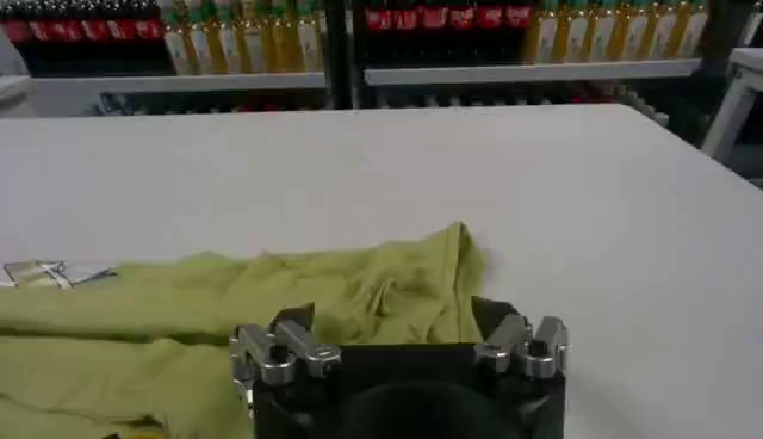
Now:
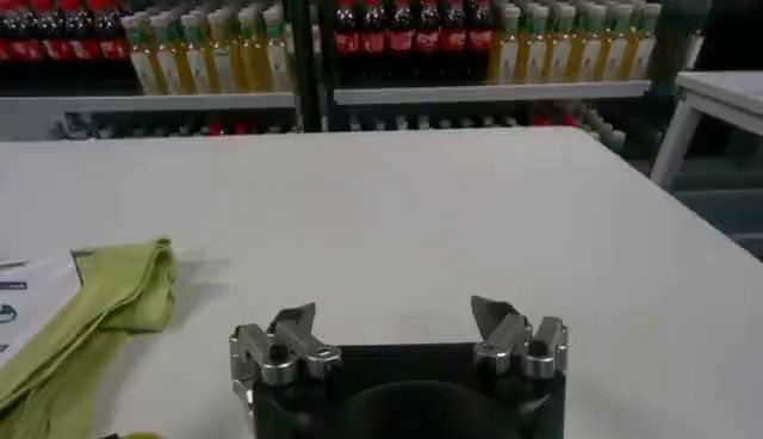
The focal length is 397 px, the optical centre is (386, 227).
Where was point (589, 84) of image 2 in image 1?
[632, 62]
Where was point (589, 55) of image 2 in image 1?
[634, 32]
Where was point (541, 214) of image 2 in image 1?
[590, 193]
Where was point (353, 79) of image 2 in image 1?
[383, 58]
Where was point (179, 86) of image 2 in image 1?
[211, 66]
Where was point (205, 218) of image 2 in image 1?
[244, 193]
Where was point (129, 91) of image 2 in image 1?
[163, 71]
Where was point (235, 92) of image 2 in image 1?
[266, 72]
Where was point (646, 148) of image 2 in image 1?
[691, 132]
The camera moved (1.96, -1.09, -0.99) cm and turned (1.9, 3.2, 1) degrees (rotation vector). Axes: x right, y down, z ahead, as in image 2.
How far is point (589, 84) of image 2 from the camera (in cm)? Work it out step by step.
Same point in image 1: (632, 62)
Lens distortion: small
Corrected for the turn = (632, 62) rotated by (-1.9, -3.2, -1) degrees = (597, 78)
Disparity in x = 597 − 589 = 8 px, too small to triangulate
Depth ≈ 109.3 cm
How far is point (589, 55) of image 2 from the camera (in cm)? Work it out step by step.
Same point in image 1: (634, 32)
Lens distortion: small
Corrected for the turn = (634, 32) rotated by (-1.9, -3.2, -1) degrees = (598, 50)
Disparity in x = 598 − 589 = 9 px, too small to triangulate
Depth ≈ 107.8 cm
